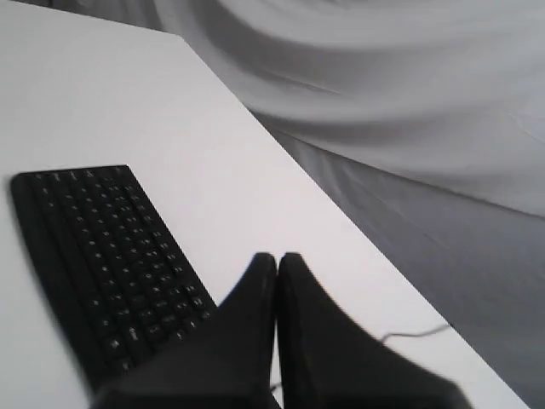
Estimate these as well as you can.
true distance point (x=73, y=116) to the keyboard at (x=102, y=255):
30.3cm
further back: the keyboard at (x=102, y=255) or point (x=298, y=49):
Point (x=298, y=49)
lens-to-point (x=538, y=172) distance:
101.2cm
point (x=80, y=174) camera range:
53.1cm
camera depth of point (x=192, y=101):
87.7cm
